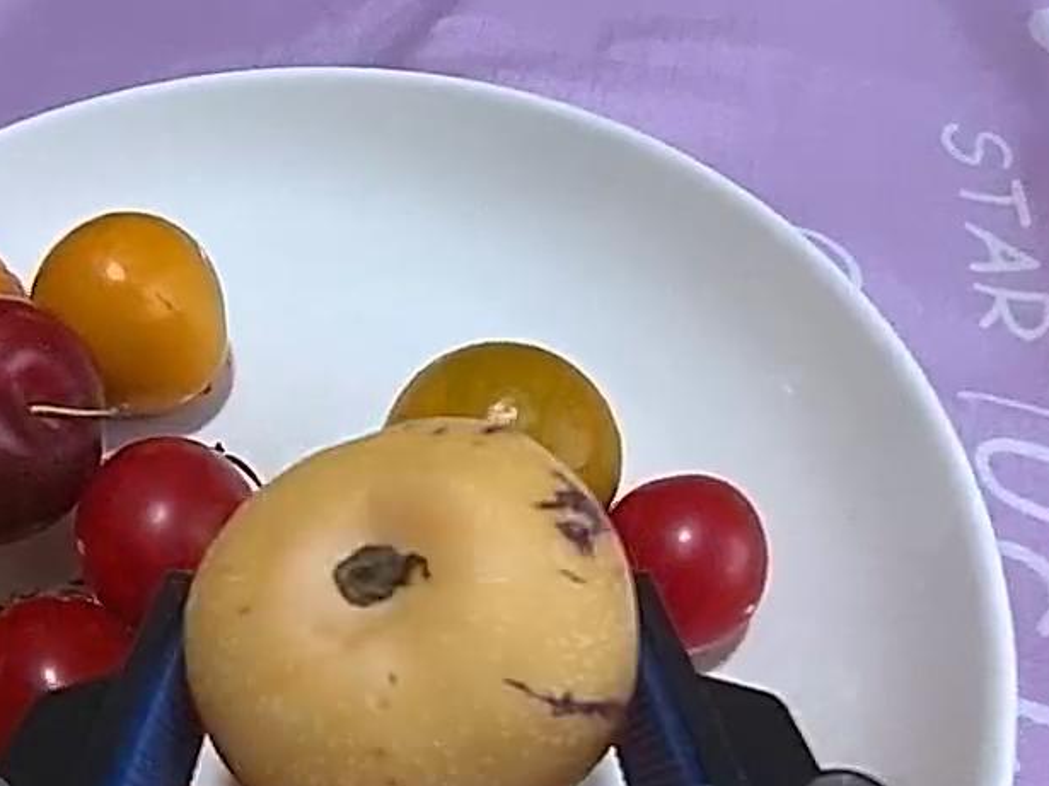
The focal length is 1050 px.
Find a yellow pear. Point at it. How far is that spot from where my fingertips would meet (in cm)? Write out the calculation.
Where the fingertips would meet: at (411, 631), depth: about 12.9 cm
Yellow pear: at (413, 636), depth: about 9.0 cm
Forward = object depth - fingertip depth = 9.0 - 12.9 = -3.9 cm
Right of the fingertips: about 0.0 cm
Down from the fingertips: about -1.0 cm
Total distance = sqrt(forward^2 + right^2 + down^2) = sqrt((-3.9)^2 + 0.0^2 + (-1.0)^2) = 4.0 cm
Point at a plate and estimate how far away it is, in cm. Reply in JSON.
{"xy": [848, 312], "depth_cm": 17.0}
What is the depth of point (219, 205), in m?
0.233
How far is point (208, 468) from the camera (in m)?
0.162
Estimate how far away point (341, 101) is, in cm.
23.1
